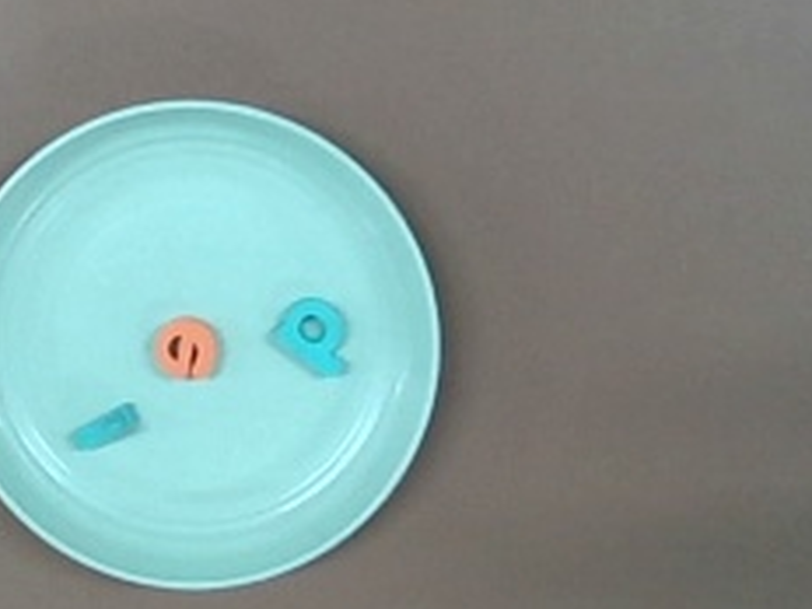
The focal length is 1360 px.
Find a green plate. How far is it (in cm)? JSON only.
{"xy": [173, 208], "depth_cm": 55.7}
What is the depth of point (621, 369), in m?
0.57
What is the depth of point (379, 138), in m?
0.56
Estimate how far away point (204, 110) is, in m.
0.54
